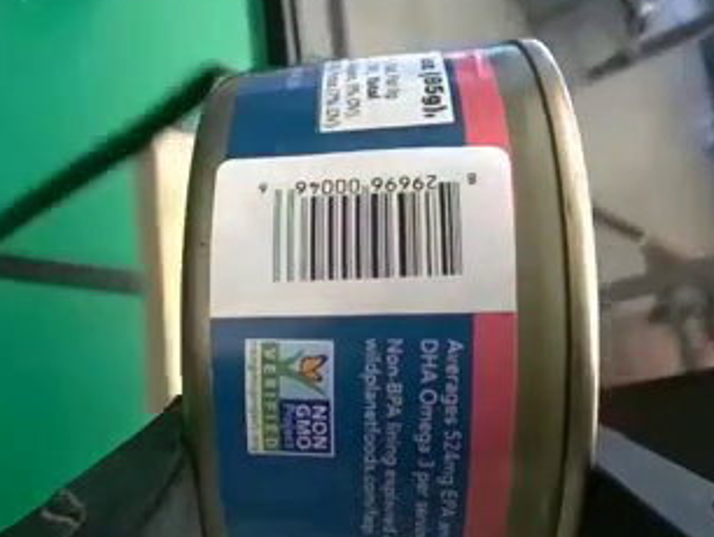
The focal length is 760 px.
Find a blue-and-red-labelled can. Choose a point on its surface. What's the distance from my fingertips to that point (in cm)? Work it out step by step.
Where the fingertips would meet: pixel (382, 435), depth ≈ 10.9 cm
Blue-and-red-labelled can: pixel (393, 283), depth ≈ 8.1 cm
Ahead = object depth − fingertip depth = 8.1 − 10.9 = -2.8 cm
Right of the fingertips ≈ -0.2 cm
Down from the fingertips ≈ -2.1 cm
Distance = √(ahead² + right² + down²) = √((-2.8)² + (-0.2)² + (-2.1)²) = 3.5 cm
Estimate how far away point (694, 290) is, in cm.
295.8
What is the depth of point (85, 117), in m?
0.395
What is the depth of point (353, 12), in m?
2.306
